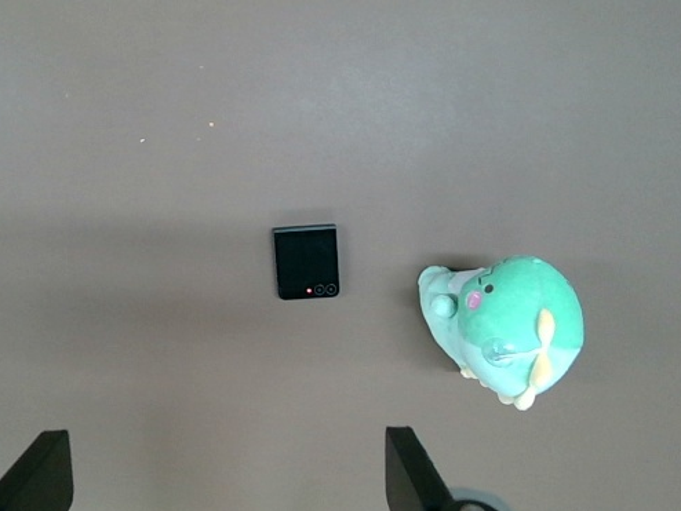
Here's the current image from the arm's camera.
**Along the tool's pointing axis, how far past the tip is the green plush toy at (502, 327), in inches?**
11.0 inches along the approach axis.

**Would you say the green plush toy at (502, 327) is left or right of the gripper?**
I'm going with right.

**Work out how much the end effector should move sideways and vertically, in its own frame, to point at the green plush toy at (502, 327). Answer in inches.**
It's 8.5 inches right and 1.7 inches down in the gripper's frame.

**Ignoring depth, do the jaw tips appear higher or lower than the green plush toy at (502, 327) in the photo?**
The jaw tips are lower in the photo.

